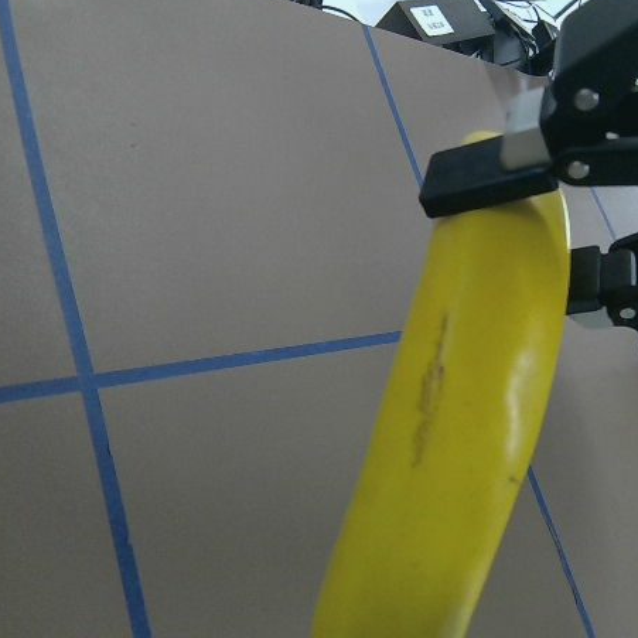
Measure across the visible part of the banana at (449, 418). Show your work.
Physical size ≈ 4.3 cm
Opposite edges: (383, 398), (533, 445)
Apparent size = √((533 − 383)² + (445 − 398)²) = 157 px
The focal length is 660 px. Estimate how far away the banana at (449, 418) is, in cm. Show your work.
Distance = focal length × physical size / apparent size = 660 × 4.3 / 157 = 18.1 cm
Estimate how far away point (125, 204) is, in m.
0.492
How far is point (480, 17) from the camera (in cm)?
110.2
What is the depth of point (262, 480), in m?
0.474
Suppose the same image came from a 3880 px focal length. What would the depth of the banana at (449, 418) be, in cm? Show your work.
Distance = focal length × physical size / apparent size = 3880 × 4.3 / 157 = 106.3 cm
